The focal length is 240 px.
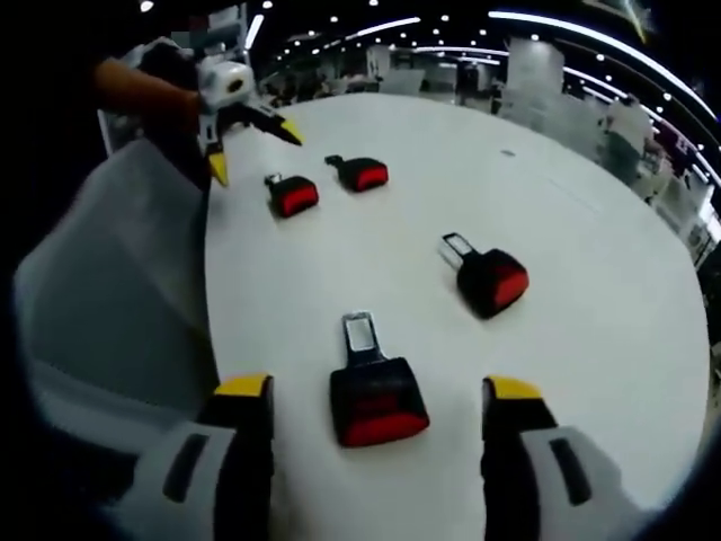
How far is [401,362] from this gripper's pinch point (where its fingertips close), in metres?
0.020

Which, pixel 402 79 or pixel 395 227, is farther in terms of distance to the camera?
pixel 402 79

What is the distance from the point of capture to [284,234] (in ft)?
0.808

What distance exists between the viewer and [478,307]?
6.59 inches

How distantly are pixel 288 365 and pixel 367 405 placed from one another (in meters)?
0.067

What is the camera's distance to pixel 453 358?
0.147m

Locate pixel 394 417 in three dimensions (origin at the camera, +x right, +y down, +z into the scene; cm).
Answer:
(1.4, 7.1, 10.4)

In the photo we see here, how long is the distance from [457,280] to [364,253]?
0.289 feet

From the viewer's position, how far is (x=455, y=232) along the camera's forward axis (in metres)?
0.216

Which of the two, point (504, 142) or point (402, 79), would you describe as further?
point (402, 79)

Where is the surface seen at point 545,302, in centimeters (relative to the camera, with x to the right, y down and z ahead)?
(16.2, 2.5, 17.1)

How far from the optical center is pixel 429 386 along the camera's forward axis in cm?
13.5

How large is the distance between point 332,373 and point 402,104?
1104 mm

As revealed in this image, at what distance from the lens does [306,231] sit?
0.247 metres

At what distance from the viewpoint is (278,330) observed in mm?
167

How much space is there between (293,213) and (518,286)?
0.249m

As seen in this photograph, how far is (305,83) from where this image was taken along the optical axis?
3618 mm

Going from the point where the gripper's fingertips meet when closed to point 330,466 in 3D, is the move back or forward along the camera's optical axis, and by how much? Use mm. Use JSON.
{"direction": "back", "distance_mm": 23}

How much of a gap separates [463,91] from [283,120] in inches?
205.41

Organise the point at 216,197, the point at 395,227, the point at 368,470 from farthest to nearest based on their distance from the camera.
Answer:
the point at 216,197
the point at 395,227
the point at 368,470

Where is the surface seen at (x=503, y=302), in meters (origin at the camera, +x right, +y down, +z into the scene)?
(0.101, 0.020, 0.155)

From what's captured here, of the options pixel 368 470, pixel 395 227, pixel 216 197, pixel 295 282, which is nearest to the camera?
pixel 368 470

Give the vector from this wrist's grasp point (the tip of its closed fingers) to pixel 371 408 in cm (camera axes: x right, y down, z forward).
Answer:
(-0.2, 0.5, -2.0)

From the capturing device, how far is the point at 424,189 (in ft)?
0.989

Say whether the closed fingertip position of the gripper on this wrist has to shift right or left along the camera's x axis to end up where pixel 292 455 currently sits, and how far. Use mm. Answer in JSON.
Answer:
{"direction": "left", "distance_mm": 49}

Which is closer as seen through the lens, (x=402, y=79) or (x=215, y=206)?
(x=215, y=206)

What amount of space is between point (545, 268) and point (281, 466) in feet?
0.935
